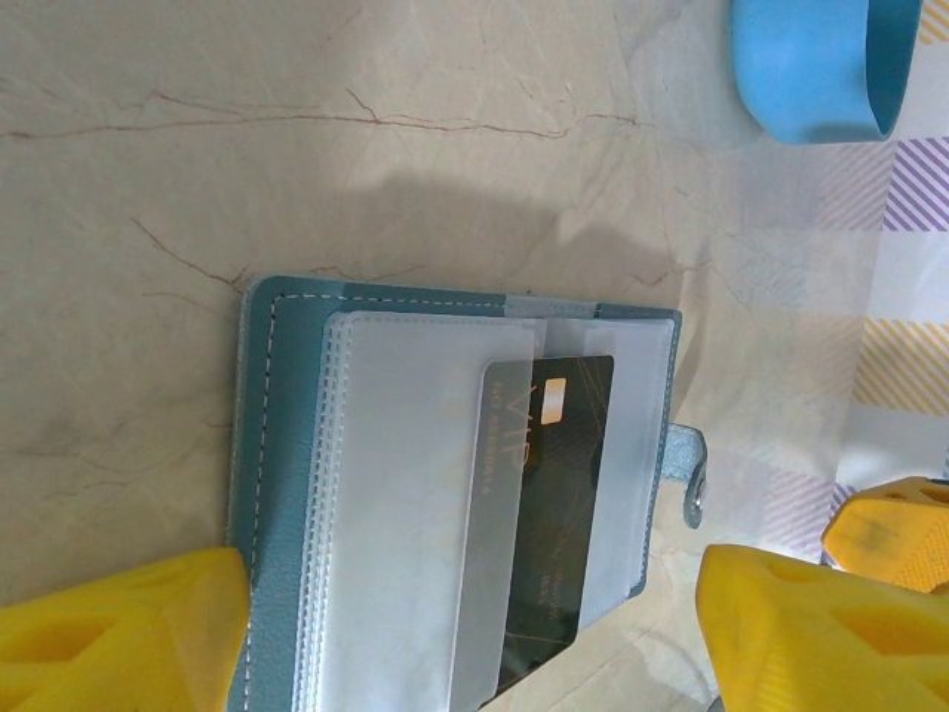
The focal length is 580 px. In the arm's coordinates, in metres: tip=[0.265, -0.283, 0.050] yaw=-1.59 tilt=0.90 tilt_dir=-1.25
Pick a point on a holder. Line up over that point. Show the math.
Holder: pixel (816, 67)
Going straight down, the gripper lands at: (381, 537)
Offset right in the picture ~ 0.166 m
Offset up in the picture ~ 0.108 m
Picture right, in the arm's axes = (cos(yaw), sin(yaw)) = (cos(-1.59), sin(-1.59)) = (-0.019, -1.000)
Picture up, in the arm's axes = (-sin(yaw), cos(yaw)) = (1.000, -0.019)
Move = offset right * picture right + offset up * picture up = 0.166 * (-0.019, -1.000) + 0.108 * (1.000, -0.019) = (0.105, -0.168) m
Goal = tip + move = (0.265, -0.283) + (0.105, -0.168) = (0.370, -0.451) m
Distance to move = sqrt(0.105**2 + (-0.168)**2) = 0.198 m
Lined up to begin with (within 0.02 m)? 0.198 >= 0.02, so no
